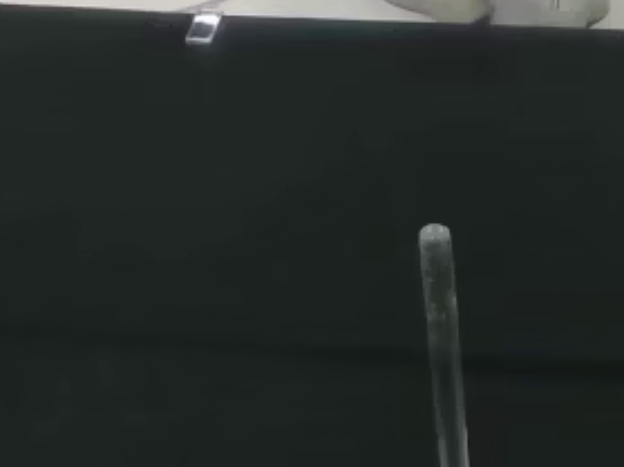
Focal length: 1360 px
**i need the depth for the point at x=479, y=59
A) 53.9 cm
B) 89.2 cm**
B)

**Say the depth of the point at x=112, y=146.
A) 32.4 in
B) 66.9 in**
A)

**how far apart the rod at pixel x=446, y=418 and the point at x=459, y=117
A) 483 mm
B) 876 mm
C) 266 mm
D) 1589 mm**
A)

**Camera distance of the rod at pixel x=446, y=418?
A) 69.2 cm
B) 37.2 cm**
B)

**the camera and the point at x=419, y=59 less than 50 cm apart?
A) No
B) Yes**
A)

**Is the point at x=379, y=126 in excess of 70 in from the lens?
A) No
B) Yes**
A)

